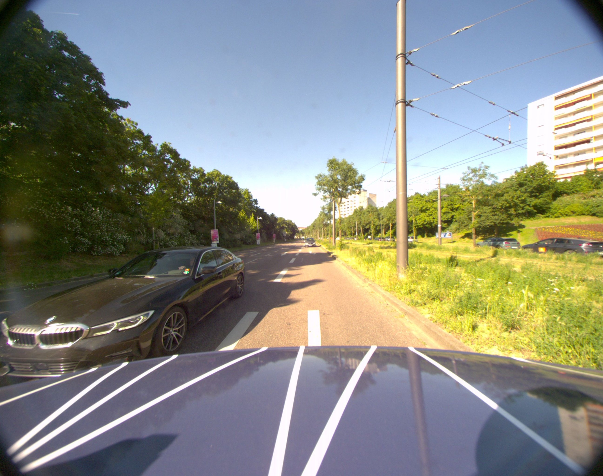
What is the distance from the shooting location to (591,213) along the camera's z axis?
103 feet

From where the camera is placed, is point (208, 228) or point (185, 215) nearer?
point (185, 215)

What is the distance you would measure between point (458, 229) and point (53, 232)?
5068cm

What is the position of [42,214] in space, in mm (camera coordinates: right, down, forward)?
(-14639, -1448, 11906)

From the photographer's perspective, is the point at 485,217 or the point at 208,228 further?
the point at 485,217

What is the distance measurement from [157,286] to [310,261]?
11931 mm

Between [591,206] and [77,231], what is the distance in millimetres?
59784

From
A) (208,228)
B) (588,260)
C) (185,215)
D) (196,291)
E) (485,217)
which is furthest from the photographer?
(485,217)

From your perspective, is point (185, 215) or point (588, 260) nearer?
point (588, 260)

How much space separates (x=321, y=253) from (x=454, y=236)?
1402 inches

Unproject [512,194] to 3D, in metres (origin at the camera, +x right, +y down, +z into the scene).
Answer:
(30.31, -6.64, 30.65)

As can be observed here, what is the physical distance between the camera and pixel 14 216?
36.9 ft

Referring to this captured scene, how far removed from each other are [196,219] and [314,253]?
56.7ft

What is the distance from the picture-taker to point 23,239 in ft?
38.3

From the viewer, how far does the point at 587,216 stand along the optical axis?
104ft

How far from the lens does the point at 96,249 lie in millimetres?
14068

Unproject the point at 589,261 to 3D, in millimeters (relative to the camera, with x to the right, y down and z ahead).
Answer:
(14426, 1054, 10666)

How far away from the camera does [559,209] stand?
3390 cm

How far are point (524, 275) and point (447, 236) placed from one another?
36.9m

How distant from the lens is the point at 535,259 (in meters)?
12.5

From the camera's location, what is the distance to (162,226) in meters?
22.1

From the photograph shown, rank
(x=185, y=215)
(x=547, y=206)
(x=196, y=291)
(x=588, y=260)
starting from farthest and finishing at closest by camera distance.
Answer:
(x=547, y=206) → (x=185, y=215) → (x=588, y=260) → (x=196, y=291)

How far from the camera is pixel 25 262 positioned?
35.2ft
